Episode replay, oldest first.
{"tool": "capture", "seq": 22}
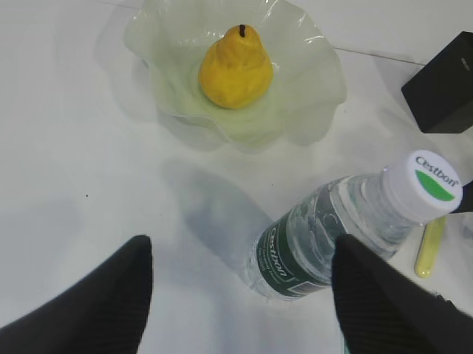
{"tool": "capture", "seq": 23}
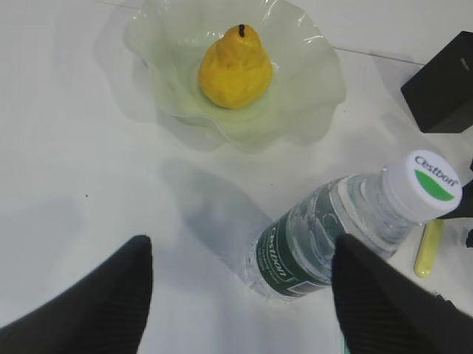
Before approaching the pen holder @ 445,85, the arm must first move 242 millimeters to the right and 6 millimeters up.
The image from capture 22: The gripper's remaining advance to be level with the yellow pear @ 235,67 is 238 millimeters.
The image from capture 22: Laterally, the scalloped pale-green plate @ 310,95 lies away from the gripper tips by 77 millimeters to the right.
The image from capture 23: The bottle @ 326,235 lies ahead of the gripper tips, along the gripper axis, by 79 millimeters.
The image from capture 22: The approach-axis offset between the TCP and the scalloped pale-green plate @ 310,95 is 300 millimeters.
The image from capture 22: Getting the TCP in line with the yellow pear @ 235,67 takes 5 millimeters to the left and 38 millimeters up.
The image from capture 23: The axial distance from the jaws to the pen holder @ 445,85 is 340 millimeters.
